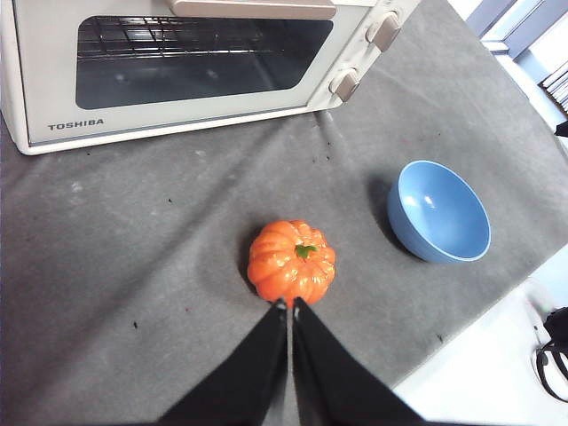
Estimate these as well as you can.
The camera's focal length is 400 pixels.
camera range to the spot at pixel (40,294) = 30.1 centimetres
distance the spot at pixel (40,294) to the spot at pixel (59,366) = 5.5 centimetres
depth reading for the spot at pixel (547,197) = 70.8 centimetres
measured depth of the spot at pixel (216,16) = 25.6 centimetres
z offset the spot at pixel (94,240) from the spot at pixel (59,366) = 5.2 centimetres
